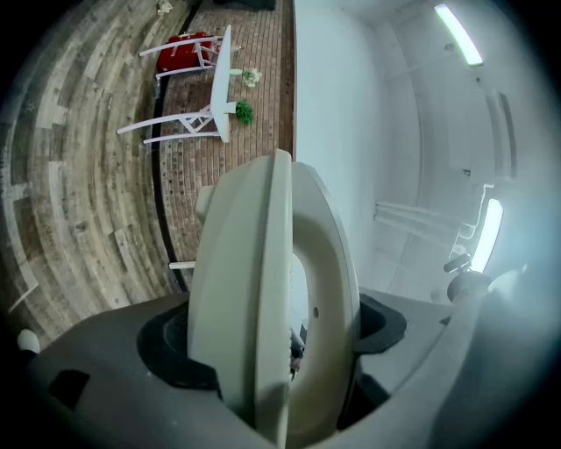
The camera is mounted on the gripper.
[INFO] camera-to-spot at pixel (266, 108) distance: 108.3 centimeters
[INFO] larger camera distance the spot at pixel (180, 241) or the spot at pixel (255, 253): The spot at pixel (180, 241)
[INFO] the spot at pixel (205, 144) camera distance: 103.3 centimeters
